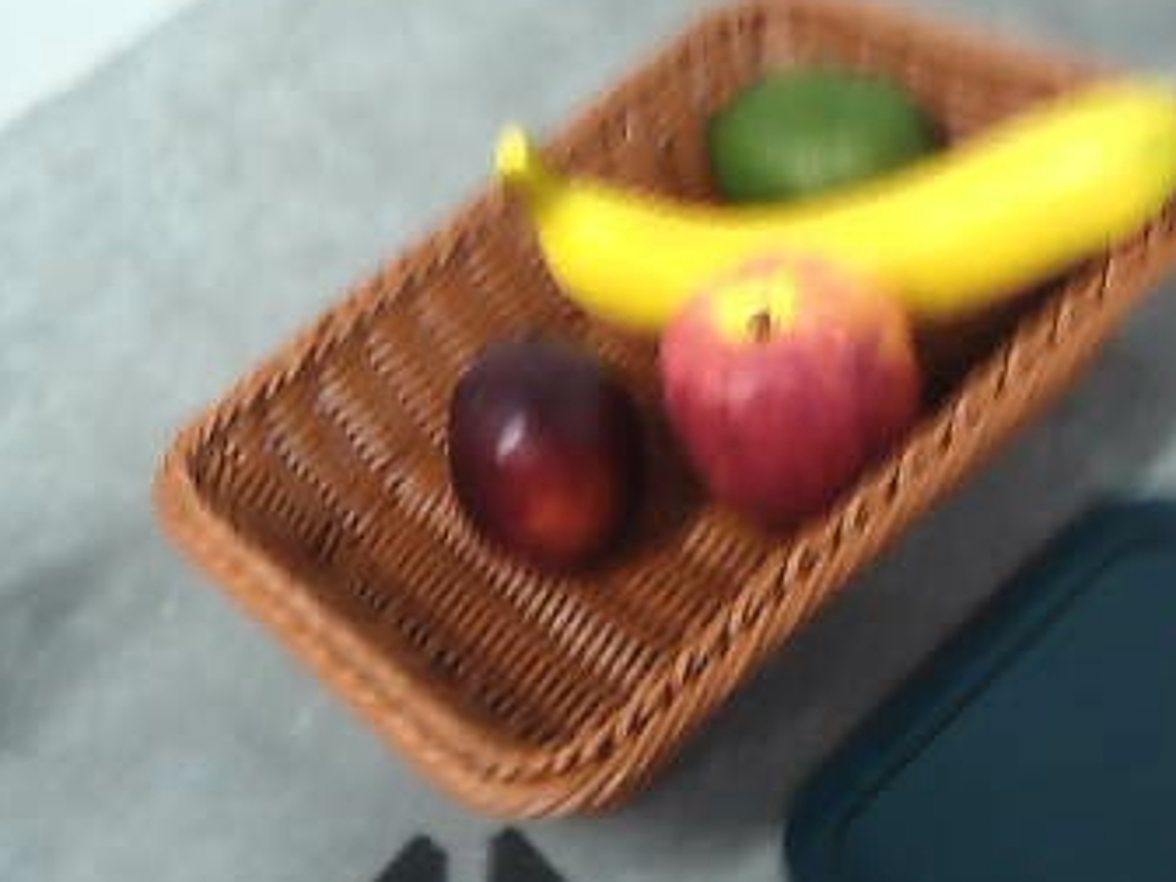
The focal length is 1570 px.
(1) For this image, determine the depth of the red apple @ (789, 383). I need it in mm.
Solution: around 413mm
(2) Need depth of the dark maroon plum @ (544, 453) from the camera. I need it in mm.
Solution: around 433mm
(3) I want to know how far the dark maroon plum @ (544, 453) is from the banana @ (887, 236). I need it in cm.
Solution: around 11.7cm
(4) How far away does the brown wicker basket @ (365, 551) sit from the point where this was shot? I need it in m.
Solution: around 0.502m
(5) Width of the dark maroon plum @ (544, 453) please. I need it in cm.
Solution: around 5.3cm
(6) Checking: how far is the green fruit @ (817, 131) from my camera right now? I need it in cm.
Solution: around 49.3cm
